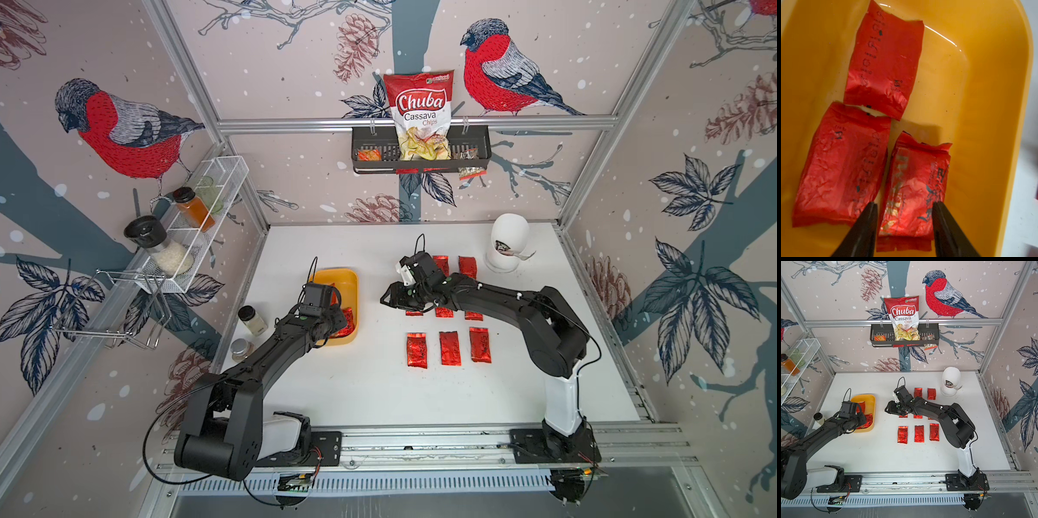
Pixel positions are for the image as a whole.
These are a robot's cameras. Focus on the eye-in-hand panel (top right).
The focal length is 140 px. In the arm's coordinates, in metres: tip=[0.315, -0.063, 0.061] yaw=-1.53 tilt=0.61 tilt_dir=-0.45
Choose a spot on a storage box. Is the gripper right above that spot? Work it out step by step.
Storage box: pixel (980, 111)
Going straight down, the gripper lands at: (899, 196)
Gap right in the picture: about 0.087 m
Gap up in the picture: about 0.067 m
Picture right, in the arm's axes = (cos(yaw), sin(yaw)) = (cos(-1.53), sin(-1.53)) = (0.041, -0.999)
Picture up, in the arm's axes = (-sin(yaw), cos(yaw)) = (0.999, 0.041)
Move = gap right * picture right + gap up * picture up = 0.087 * (0.041, -0.999) + 0.067 * (0.999, 0.041) = (0.071, -0.084) m
New position = tip + move = (0.315, -0.063) + (0.071, -0.084) = (0.386, -0.147) m
Length of the move = sqrt(0.071^2 + (-0.084)^2) = 0.110 m
Lined up (within 0.02 m)? 0.110 >= 0.02, so no
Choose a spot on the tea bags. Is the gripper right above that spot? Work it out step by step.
Tea bags: pixel (881, 66)
Going straight down, the gripper lands at: (899, 196)
Gap right in the picture: about -0.013 m
Gap up in the picture: about 0.099 m
Picture right, in the arm's axes = (cos(yaw), sin(yaw)) = (cos(-1.53), sin(-1.53)) = (0.041, -0.999)
Picture up, in the arm's axes = (-sin(yaw), cos(yaw)) = (0.999, 0.041)
Move = gap right * picture right + gap up * picture up = -0.013 * (0.041, -0.999) + 0.099 * (0.999, 0.041) = (0.098, 0.017) m
New position = tip + move = (0.315, -0.063) + (0.098, 0.017) = (0.413, -0.046) m
Length of the move = sqrt(0.098^2 + 0.017^2) = 0.099 m
Lined up (within 0.02 m)? 0.099 >= 0.02, so no
